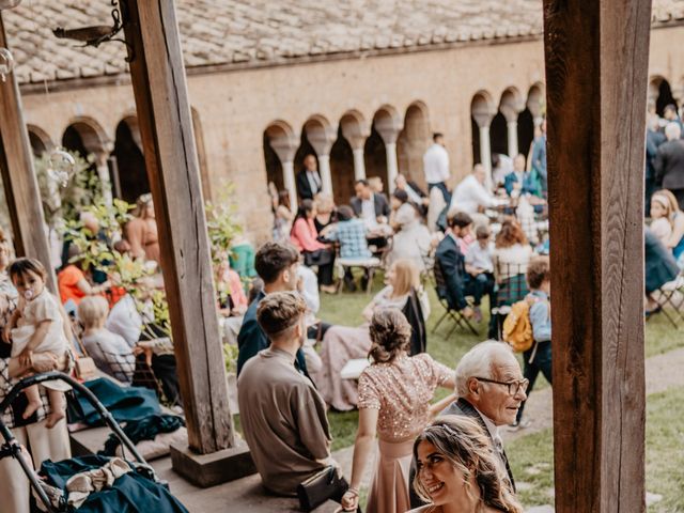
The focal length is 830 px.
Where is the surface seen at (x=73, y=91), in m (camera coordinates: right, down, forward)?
(-4.11, -2.53, 12.77)

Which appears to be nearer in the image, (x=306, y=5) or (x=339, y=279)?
(x=339, y=279)

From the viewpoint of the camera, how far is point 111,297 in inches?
328

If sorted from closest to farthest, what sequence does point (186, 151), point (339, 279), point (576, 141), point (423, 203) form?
point (576, 141), point (186, 151), point (339, 279), point (423, 203)

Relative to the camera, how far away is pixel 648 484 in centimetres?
505

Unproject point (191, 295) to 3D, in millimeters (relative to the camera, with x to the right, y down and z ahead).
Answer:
(-774, 201, 4301)

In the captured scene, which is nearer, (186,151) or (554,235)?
(554,235)

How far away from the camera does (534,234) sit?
10.7 metres

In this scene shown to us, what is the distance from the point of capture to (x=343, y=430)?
6461 millimetres

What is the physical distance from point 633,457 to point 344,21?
48.2 ft

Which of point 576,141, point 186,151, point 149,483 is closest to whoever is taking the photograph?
point 576,141

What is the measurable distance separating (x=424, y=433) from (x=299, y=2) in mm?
14907

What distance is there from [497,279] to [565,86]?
598 cm

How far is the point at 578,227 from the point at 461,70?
1528cm

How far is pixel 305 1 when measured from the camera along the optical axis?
16.4m

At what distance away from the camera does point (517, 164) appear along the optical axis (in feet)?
45.2

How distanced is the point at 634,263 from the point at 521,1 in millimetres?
17935

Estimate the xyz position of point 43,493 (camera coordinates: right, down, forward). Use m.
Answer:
(-1.18, 0.93, 3.29)

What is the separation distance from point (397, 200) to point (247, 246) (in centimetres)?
217

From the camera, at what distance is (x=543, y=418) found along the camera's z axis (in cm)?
639

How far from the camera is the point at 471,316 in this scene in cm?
904

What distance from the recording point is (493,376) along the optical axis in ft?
9.96

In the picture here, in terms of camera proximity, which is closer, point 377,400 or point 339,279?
point 377,400
